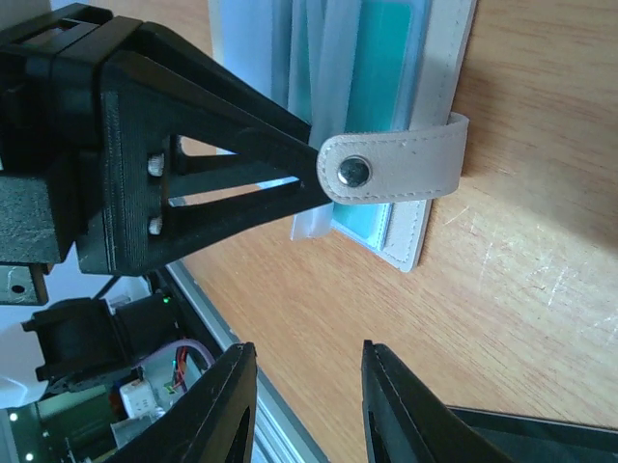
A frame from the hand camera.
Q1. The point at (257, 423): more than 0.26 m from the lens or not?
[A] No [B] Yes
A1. B

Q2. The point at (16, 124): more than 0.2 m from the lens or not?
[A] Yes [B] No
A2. B

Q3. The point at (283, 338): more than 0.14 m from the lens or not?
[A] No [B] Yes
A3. B

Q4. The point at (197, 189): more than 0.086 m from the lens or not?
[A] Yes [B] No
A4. A

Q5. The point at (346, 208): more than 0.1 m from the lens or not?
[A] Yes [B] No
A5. A

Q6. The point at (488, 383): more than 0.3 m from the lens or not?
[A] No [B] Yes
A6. A

